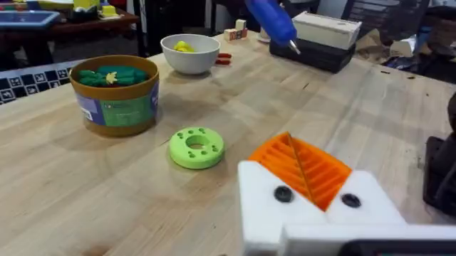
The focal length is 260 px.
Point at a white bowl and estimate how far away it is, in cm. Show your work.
Location: (192, 63)
Edges: (164, 54), (217, 54)
Apparent size = 217 − 164 = 53 px
Physical size ≈ 12.9 cm
Distance from the camera = focal length × physical size / apparent size = 260 × 12.9 / 53 = 63.3 cm
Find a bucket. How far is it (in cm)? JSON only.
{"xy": [119, 109], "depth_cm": 40.4}
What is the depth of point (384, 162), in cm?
45.0
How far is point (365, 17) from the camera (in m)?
1.235
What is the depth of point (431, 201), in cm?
37.4
